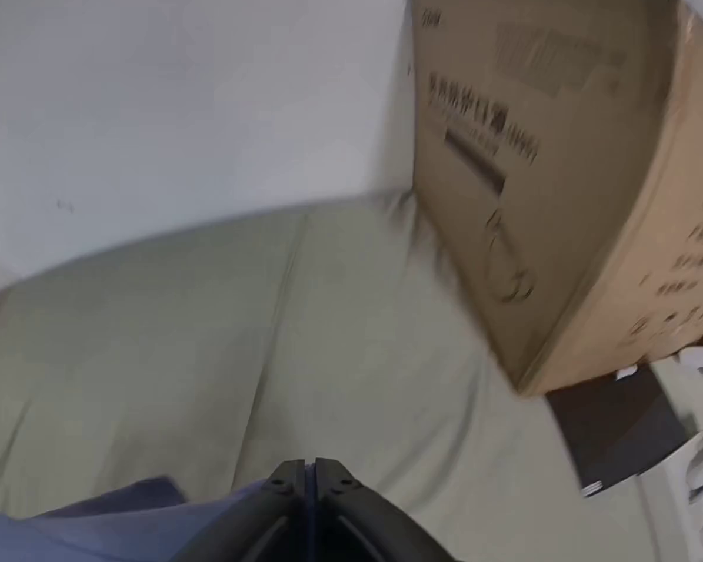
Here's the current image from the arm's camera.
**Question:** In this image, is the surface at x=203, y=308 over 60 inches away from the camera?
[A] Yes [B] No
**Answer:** [B] No

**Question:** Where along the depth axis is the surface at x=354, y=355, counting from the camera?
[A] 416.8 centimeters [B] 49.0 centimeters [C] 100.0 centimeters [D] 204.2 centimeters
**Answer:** [B] 49.0 centimeters

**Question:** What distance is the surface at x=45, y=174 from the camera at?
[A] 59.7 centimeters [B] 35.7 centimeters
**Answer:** [A] 59.7 centimeters

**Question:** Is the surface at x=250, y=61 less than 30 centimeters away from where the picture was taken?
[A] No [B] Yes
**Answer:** [A] No

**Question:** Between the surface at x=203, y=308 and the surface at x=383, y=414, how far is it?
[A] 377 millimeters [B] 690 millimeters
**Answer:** [A] 377 millimeters

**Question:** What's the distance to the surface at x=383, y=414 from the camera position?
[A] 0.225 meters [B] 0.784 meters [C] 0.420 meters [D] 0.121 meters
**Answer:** [C] 0.420 meters

